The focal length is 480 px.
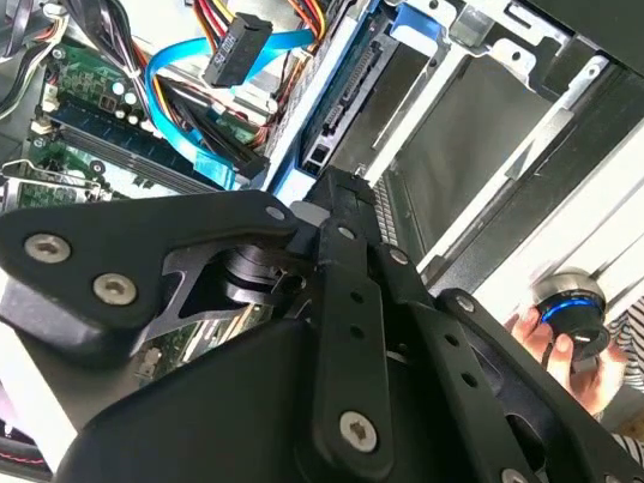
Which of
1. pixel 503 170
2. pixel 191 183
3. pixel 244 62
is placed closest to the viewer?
pixel 244 62

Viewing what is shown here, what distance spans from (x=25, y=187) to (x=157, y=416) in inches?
14.61

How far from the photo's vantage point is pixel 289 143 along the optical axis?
0.20 m

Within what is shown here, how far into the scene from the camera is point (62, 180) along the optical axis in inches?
13.76

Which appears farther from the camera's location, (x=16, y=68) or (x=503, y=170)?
(x=16, y=68)

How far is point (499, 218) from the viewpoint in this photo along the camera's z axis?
19.1 centimetres

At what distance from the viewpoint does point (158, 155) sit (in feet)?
1.05

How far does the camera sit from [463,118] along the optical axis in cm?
28.2

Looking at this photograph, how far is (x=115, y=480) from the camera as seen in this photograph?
2.05 inches

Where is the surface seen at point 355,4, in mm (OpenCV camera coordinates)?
(13, -95, 186)

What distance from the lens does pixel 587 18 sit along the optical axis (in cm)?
14.6

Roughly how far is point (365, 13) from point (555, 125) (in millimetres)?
81

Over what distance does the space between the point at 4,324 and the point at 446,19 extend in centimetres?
15.6

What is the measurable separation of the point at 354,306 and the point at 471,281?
0.13 m

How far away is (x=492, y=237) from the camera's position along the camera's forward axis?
196mm

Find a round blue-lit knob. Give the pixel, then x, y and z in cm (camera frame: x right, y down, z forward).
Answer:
[566,311], at (21.2, 6.0, 41.8)

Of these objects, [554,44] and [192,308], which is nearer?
[192,308]

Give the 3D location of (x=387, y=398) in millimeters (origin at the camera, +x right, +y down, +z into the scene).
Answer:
(10, 24, 73)
